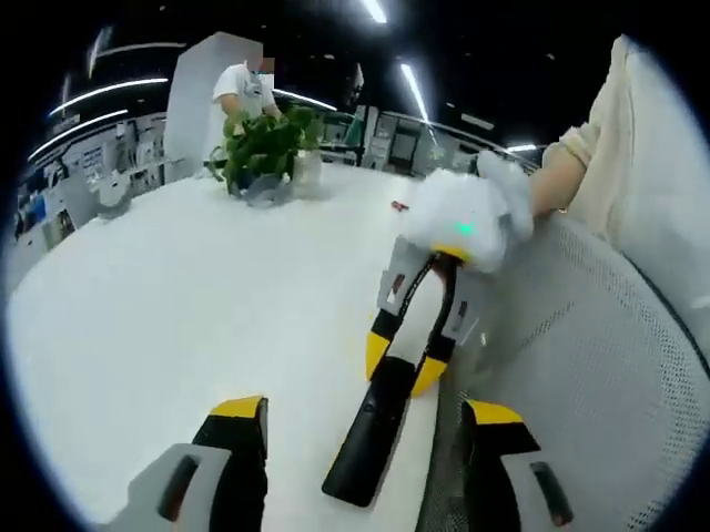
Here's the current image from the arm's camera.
- How far does the spot at 388,182 lie from the point of view of this shot (centimeters)? Answer in a sentence.
- The spot at 388,182 sits about 120.0 cm away.
- Depth of the potted plant at 264,149 from the viewer (centimeters)? Tell me briefly.
- About 53.8 cm.
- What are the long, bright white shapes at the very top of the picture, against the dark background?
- They are strip lights on the ceiling.
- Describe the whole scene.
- A wide, fisheye view shows a white table in an indoor space with a dark ceiling and bright strip lights. Black, yellow and grey gripper jaws reach in from the bottom edge, and an item with a black handle and a fluffy white end lies ahead of them. A person in a white shirt stands in the background, and another person's arm reaches in from the right.
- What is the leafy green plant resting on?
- The leafy green plant is on the white table.
- Please tell me the depth of the point at 377,438 as seen from the camera. (Unit: centimeters) Tell me briefly.
- Estimated at 16.8 cm.
- Work out how far the spot at 432,237 is from the camera's viewpoint. (Unit: centimeters) Tell me briefly.
- Depth: 13.7 cm.
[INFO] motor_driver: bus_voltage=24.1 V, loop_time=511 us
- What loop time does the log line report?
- 511 us
